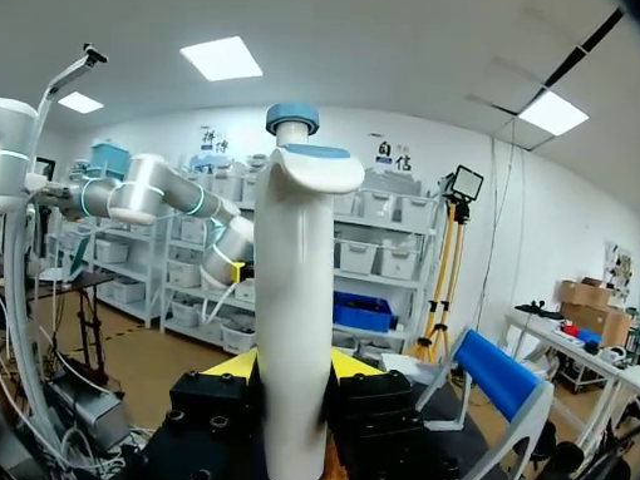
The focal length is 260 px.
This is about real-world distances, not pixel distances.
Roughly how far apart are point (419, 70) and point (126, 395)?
3.206 metres

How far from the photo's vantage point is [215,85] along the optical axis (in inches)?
91.27

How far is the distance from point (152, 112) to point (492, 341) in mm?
5160

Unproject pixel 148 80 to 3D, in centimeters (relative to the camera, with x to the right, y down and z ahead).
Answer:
(-178.4, -178.0, 203.2)

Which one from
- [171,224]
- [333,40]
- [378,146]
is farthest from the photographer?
[378,146]

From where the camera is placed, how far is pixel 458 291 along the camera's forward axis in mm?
2404

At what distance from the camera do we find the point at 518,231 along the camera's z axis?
235.1cm

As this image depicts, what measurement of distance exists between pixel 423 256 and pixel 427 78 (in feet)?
5.197

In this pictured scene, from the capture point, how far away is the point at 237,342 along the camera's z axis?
6.447ft

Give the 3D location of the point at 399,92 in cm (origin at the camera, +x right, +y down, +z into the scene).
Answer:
(77.6, -139.6, 214.3)

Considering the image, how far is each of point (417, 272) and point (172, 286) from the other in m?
2.288

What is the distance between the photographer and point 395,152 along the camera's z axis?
8.295ft

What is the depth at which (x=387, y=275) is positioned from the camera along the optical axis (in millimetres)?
1958

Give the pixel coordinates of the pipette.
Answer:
(293,302)

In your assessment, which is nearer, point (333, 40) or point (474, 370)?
point (474, 370)

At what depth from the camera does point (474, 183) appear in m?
1.691

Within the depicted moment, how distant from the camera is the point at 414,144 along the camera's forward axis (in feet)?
8.230

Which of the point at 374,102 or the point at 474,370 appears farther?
the point at 374,102
